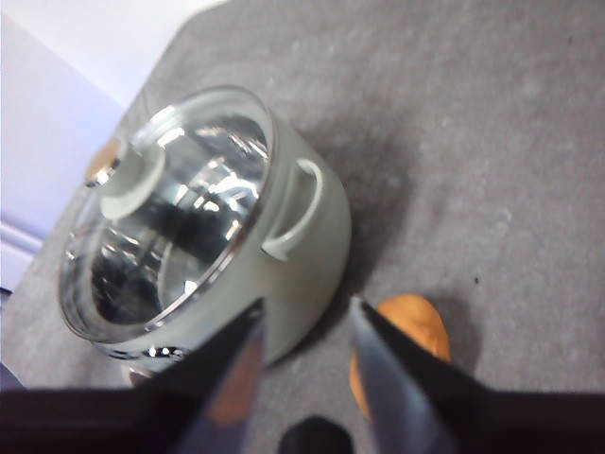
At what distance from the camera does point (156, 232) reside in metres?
0.455

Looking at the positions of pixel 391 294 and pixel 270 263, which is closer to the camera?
pixel 270 263

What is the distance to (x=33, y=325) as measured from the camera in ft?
2.193

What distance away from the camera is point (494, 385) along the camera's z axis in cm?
28.4

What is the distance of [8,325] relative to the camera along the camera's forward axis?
717 mm

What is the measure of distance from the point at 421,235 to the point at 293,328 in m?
0.134

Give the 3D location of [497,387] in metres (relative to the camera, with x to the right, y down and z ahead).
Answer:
(0.124, 0.107, 0.282)

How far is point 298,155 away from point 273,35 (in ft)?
1.496

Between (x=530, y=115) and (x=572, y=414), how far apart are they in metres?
0.364

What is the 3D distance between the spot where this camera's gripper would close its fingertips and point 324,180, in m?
0.164

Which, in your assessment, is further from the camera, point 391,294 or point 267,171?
point 391,294

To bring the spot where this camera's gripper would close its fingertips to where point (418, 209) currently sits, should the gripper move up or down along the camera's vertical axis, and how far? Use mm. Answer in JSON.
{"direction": "up", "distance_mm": 40}

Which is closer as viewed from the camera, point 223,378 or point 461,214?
point 223,378

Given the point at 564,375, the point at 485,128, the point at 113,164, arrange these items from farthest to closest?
the point at 485,128 > the point at 113,164 > the point at 564,375

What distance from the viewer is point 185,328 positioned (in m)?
0.292

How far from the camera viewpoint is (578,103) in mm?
345

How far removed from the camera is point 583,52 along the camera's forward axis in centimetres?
36.4

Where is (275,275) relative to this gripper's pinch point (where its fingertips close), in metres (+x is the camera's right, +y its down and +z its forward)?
(-0.024, 0.010, 0.170)

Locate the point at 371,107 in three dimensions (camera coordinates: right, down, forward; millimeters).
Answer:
(70, -133, 480)

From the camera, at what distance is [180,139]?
0.423 m

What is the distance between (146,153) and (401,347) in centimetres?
29.4

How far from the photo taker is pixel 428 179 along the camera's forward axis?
0.391 m

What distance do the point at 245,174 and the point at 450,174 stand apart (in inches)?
7.83

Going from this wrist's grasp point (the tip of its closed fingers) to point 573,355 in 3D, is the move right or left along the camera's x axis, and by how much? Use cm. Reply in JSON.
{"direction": "right", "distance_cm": 16.5}

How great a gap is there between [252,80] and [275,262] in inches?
17.66

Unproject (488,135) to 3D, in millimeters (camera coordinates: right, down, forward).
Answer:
(157, -80, 378)

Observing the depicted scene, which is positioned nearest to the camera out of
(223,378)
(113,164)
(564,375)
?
(223,378)
